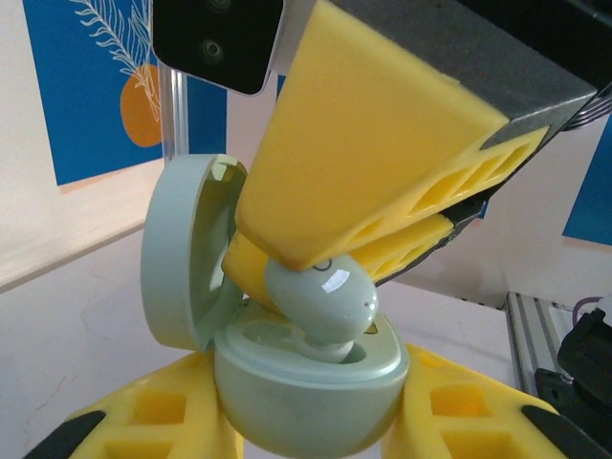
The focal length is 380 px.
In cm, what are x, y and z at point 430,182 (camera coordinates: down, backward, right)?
(-0.6, -5.2, 1.7)

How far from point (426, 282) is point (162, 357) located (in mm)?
503

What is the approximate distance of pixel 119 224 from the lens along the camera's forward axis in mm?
758

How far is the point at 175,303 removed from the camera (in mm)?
70

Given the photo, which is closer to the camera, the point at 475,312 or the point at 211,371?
the point at 211,371

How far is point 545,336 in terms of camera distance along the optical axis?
0.573 metres

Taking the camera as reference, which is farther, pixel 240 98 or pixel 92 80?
pixel 240 98

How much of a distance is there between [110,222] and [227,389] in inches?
29.98

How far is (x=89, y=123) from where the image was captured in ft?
2.108

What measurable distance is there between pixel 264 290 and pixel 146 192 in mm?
817

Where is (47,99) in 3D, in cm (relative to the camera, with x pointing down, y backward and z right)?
(-19.7, -56.7, -39.5)

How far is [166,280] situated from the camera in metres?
0.068

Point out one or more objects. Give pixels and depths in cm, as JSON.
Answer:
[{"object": "pale green earbud", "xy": [325, 301], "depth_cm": 6.0}, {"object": "pale green charging case", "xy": [306, 403], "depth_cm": 6.6}]

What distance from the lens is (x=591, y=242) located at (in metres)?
0.612

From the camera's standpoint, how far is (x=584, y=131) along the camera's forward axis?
563 millimetres

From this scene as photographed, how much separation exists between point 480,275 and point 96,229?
729mm

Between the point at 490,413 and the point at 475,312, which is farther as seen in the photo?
the point at 475,312

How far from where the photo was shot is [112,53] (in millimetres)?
654
